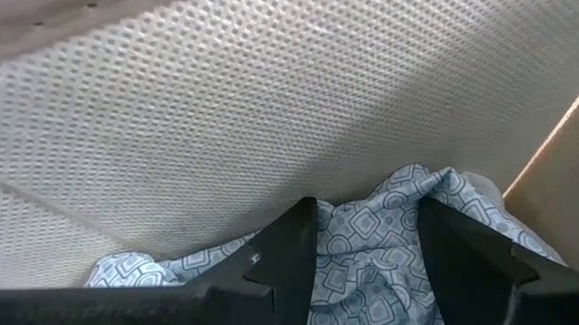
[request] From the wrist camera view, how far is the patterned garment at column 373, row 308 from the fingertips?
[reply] 3.0 cm
